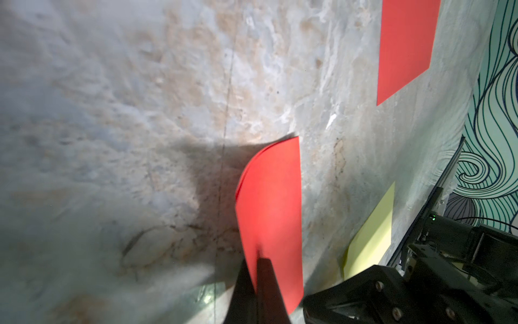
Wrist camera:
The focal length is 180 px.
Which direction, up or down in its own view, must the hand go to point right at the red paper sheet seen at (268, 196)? Up.
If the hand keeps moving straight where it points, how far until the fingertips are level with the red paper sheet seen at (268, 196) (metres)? 0.015 meters.
